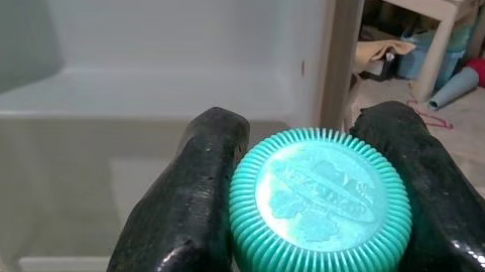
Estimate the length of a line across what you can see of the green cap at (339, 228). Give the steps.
True span ~ 2.9 cm
Endpoints: (231, 228), (410, 228)
Span in pixels = 410 - 231 = 179 px
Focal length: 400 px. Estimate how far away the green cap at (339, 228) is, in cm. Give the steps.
Distance from the camera = focal length * true span / span in pixels = 400 * 2.9 / 179 = 6.5 cm
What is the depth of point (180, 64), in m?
0.410
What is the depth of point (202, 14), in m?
0.379
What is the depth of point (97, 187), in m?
0.535
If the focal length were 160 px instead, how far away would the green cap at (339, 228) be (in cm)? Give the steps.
Distance from the camera = focal length * true span / span in pixels = 160 * 2.9 / 179 = 2.6 cm
